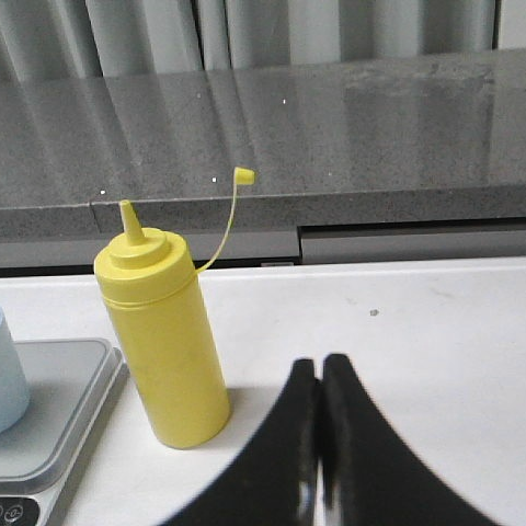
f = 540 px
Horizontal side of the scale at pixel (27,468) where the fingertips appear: right
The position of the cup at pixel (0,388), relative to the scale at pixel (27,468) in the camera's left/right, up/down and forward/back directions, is 2.5 centimetres to the left, 5.2 centimetres up and 1.0 centimetres forward.
